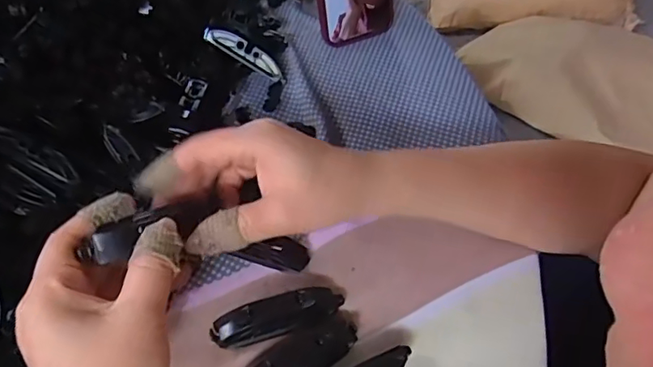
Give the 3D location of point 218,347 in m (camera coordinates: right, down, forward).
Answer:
(-0.065, 0.098, 0.327)

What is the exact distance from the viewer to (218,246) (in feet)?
0.938

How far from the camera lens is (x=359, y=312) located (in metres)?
0.348

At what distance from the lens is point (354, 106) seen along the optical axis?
47.9cm

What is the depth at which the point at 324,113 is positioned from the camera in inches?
18.30

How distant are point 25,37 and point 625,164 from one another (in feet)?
1.322

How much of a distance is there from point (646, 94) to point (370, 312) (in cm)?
162.4

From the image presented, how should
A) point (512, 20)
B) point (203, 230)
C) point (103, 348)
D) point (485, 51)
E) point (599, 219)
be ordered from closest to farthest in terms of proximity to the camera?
point (103, 348)
point (203, 230)
point (599, 219)
point (485, 51)
point (512, 20)

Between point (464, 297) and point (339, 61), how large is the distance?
0.849 feet

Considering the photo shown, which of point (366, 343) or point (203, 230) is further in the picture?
point (366, 343)

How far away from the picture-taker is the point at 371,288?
1.184 feet

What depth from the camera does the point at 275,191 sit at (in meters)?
0.289

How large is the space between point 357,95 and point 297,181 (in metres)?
0.215

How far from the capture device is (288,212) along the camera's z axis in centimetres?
29.2

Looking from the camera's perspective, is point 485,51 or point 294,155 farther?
point 485,51

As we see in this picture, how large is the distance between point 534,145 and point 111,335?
11.22 inches

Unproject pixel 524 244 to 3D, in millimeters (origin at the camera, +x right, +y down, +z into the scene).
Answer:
(133, 41, 378)

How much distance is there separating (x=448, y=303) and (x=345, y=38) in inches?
11.19

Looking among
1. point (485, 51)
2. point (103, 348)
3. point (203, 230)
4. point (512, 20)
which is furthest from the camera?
point (512, 20)

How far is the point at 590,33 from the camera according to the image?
1.702 metres

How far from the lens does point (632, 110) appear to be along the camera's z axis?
1649 millimetres

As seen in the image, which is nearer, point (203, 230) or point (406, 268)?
point (203, 230)

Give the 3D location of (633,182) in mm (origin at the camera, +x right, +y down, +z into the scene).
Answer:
(195, -1, 362)
